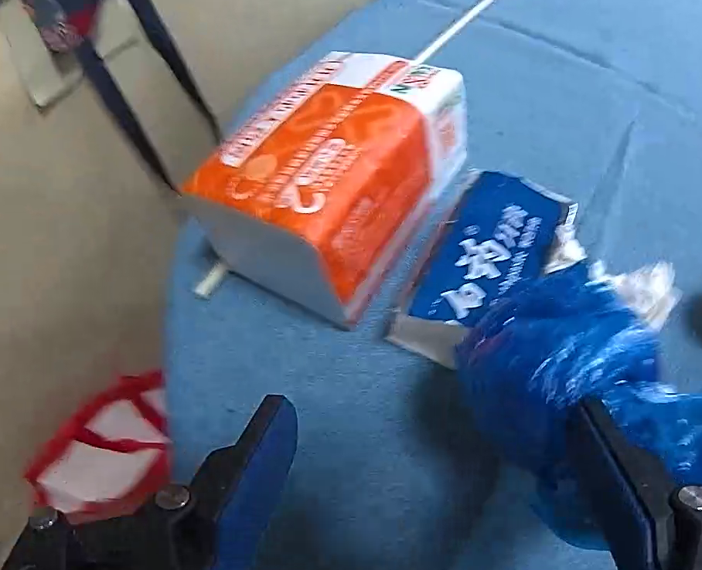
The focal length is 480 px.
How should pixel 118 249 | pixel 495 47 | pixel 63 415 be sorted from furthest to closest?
pixel 63 415 → pixel 118 249 → pixel 495 47

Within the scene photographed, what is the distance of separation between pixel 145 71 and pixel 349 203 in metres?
0.316

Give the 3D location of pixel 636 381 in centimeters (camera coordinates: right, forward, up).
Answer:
(7.7, 11.2, -2.7)

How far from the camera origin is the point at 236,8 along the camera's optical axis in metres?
0.382

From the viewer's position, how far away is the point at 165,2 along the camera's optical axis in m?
0.342

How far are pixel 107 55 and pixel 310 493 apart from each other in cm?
37.8

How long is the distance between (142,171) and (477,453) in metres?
0.399

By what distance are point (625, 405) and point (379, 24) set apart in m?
0.409

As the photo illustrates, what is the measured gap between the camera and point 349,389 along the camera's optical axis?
205mm

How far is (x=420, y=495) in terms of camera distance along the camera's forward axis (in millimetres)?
172

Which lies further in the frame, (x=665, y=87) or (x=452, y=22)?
(x=452, y=22)

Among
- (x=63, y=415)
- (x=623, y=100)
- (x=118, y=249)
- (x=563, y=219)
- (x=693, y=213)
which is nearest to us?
(x=563, y=219)

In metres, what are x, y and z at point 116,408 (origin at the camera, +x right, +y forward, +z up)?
(-0.337, 0.599, -0.171)

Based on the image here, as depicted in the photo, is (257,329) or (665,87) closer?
(257,329)

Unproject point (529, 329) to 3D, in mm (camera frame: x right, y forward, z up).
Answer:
(48, 122, -12)

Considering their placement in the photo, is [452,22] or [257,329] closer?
[257,329]

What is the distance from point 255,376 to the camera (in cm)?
21.8

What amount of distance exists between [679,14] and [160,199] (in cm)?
58.6

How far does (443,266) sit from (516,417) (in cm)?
8.2

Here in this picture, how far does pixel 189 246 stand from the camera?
10.85 inches

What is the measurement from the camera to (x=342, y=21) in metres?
0.419

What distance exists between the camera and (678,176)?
234 mm

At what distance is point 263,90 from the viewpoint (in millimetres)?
377
